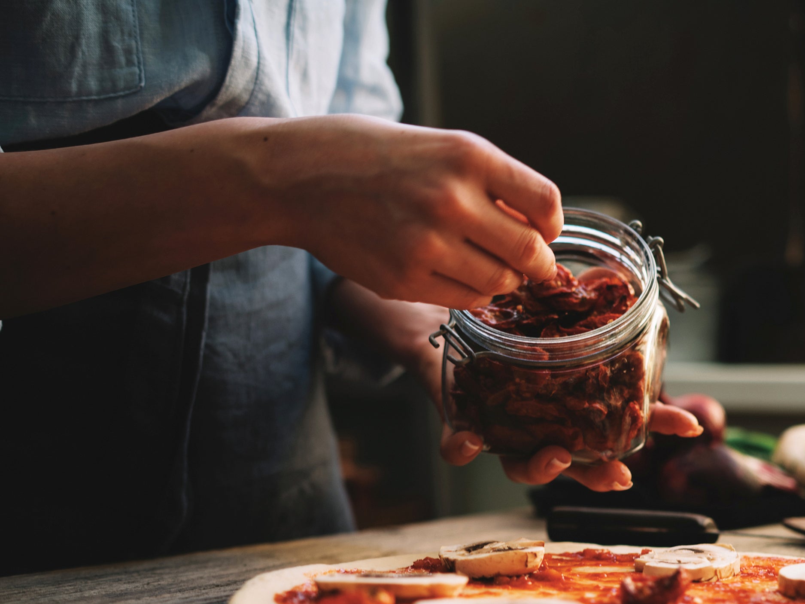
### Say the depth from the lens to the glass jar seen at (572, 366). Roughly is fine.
19 inches

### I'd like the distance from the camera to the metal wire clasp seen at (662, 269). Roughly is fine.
21 inches

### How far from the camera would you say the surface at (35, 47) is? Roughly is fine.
20 inches

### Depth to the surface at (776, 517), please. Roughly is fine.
25 inches

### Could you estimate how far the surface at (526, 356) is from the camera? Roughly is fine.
19 inches

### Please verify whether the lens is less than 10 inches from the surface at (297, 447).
nope

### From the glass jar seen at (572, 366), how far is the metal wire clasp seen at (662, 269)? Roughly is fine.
4 inches

